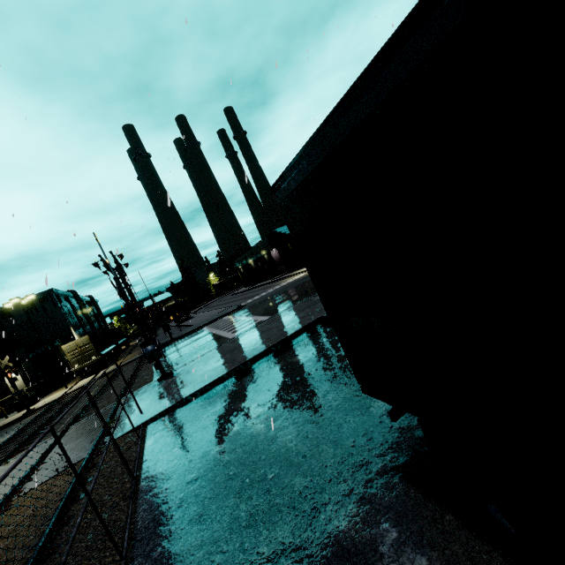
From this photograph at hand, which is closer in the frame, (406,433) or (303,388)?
(406,433)

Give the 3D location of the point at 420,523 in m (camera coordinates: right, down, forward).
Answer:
(1.47, 2.57, 3.00)

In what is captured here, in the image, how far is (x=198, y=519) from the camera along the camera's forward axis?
13.2ft

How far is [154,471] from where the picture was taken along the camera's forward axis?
19.0 ft

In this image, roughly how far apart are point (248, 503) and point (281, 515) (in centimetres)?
61

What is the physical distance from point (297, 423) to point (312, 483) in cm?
164

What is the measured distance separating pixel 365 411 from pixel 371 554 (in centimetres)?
237

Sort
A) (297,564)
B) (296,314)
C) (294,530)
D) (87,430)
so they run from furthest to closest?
1. (296,314)
2. (87,430)
3. (294,530)
4. (297,564)

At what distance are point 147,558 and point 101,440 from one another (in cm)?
609

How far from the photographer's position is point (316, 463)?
14.7 ft

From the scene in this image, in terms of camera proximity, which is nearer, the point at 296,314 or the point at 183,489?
the point at 183,489

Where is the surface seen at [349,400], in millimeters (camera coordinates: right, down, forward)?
(1357, 2399, 5750)

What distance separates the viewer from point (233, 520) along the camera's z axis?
392 centimetres

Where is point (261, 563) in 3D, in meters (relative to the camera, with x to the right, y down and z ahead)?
(-0.24, 3.20, 3.21)

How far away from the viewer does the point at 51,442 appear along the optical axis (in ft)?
35.9

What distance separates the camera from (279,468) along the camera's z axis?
4.75m

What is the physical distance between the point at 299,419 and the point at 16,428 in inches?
976

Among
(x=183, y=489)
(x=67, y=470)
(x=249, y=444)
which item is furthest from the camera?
(x=67, y=470)

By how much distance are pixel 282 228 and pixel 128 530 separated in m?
46.6

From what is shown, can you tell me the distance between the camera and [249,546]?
11.3ft

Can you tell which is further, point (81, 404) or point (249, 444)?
point (81, 404)

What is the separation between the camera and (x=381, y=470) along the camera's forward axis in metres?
3.83

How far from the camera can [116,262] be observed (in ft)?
70.3
